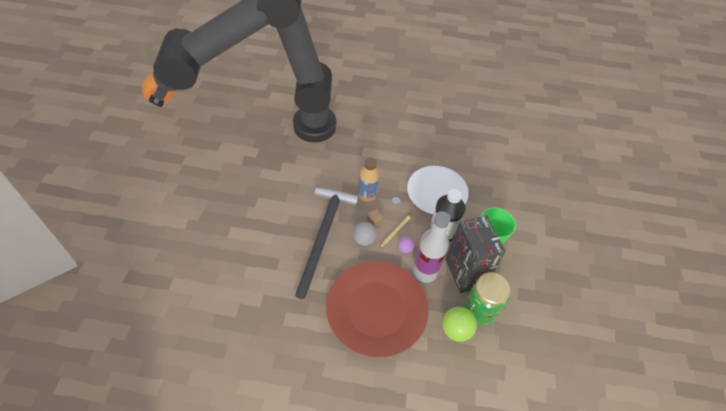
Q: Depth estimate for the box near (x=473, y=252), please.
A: 108.4 centimetres
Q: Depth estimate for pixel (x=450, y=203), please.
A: 118.9 centimetres
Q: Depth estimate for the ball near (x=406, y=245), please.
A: 123.8 centimetres
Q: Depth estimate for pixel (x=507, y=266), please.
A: 126.1 centimetres
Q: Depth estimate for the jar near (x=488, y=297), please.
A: 108.5 centimetres
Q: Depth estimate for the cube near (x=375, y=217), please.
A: 128.5 centimetres
